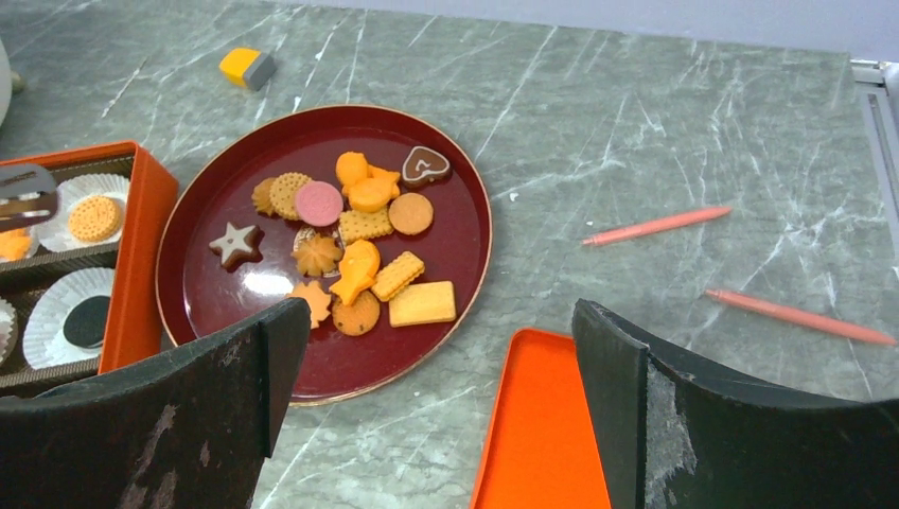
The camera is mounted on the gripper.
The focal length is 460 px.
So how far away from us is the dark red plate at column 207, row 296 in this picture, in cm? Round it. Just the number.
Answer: 41
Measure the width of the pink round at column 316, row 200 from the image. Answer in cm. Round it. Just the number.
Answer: 4
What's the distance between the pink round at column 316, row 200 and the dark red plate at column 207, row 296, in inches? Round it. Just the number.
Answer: 5
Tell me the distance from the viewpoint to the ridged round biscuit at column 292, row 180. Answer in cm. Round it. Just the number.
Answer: 44
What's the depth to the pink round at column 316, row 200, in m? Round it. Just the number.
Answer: 0.43
